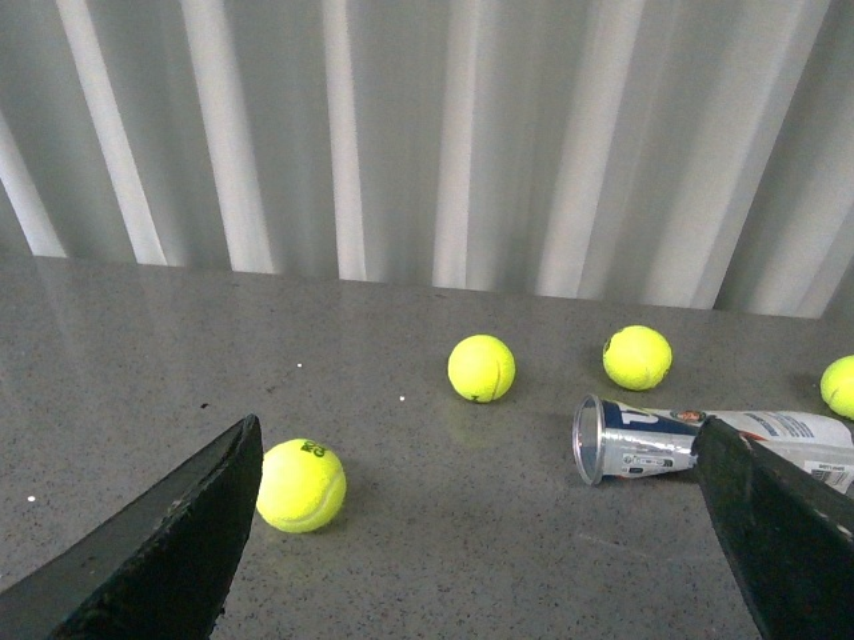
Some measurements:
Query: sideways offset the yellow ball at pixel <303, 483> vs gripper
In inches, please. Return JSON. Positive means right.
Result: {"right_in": -3.7}
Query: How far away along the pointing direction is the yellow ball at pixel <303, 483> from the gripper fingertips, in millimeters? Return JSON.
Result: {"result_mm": 186}
